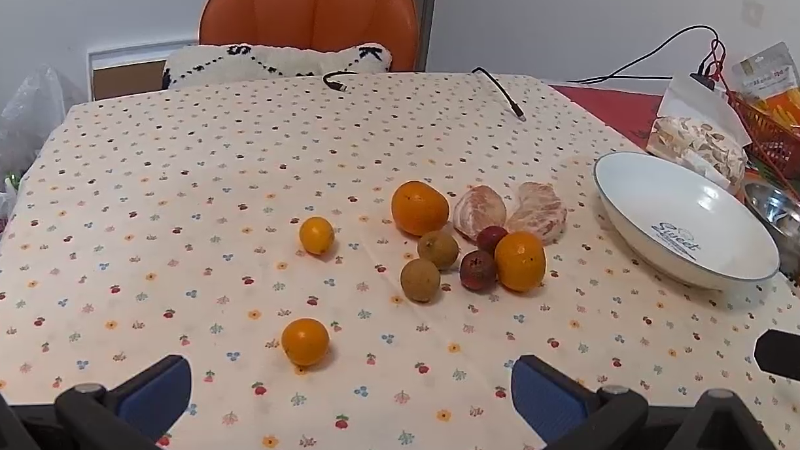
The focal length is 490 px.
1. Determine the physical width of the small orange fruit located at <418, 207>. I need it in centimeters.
~4 cm
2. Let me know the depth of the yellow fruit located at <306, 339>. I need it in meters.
~0.25 m
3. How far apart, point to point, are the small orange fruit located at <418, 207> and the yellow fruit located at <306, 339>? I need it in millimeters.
~139 mm
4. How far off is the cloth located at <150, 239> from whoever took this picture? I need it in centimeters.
~33 cm
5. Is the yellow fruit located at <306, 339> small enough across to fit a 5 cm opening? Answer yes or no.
yes
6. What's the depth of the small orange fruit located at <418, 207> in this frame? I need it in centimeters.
~34 cm
